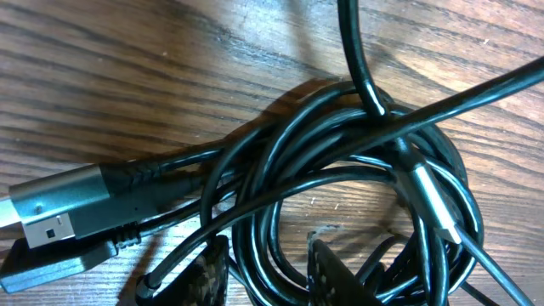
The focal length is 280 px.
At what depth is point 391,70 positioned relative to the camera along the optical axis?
101 mm

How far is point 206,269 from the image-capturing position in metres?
0.069

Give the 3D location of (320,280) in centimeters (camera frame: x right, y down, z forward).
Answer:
(1.3, 3.4, 7.4)

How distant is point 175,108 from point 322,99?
0.047m

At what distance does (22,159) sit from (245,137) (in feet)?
0.220

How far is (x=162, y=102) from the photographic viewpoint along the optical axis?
85 millimetres

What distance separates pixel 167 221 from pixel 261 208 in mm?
35

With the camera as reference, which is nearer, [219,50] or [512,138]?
[219,50]

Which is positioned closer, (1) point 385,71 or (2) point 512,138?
(1) point 385,71

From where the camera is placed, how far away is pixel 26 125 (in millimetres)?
79

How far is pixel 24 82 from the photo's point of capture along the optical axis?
0.074 m

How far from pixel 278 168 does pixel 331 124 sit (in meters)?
0.022

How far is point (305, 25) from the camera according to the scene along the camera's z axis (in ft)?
0.285

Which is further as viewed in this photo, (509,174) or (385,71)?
(509,174)

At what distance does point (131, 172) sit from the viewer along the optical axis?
8.5cm

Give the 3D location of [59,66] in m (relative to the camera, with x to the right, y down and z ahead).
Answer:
(-0.058, -0.024, 0.075)

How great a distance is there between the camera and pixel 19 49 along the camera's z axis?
71mm

